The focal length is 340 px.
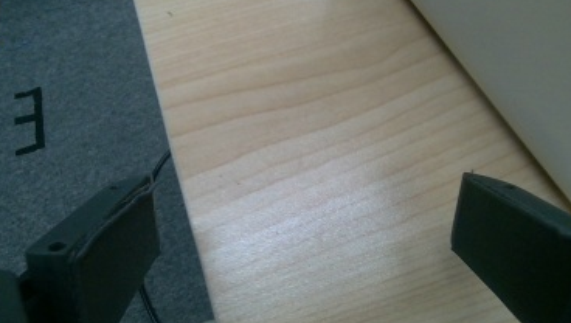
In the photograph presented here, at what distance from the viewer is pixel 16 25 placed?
0.973 meters

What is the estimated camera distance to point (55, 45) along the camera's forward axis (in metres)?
0.945

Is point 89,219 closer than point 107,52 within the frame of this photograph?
Yes

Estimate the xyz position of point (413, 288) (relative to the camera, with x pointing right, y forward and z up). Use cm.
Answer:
(4.3, 11.3, -4.2)

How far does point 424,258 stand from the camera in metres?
0.118

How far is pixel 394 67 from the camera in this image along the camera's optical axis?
6.01 inches

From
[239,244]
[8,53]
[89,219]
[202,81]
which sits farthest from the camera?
[8,53]

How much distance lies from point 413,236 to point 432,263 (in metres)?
0.010

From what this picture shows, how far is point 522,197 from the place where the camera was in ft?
0.260

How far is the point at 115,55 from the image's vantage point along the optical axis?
937 mm

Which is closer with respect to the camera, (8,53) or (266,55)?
(266,55)

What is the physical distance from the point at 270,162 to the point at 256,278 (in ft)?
0.142

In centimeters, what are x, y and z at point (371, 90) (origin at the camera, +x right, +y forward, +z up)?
(3.7, 14.7, 3.0)

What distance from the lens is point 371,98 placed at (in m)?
0.145

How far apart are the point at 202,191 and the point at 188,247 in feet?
2.183

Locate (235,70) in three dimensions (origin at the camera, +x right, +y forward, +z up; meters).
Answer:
(-0.023, 0.149, 0.040)

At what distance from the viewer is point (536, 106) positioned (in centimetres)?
11.9

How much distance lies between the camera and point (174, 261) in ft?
2.376

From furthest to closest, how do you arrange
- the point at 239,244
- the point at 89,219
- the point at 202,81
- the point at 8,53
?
the point at 8,53 → the point at 202,81 → the point at 239,244 → the point at 89,219

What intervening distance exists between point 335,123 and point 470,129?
2.14 inches

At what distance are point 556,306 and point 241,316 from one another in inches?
3.20

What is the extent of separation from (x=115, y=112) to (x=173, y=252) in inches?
15.76

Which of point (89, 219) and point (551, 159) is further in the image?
point (551, 159)
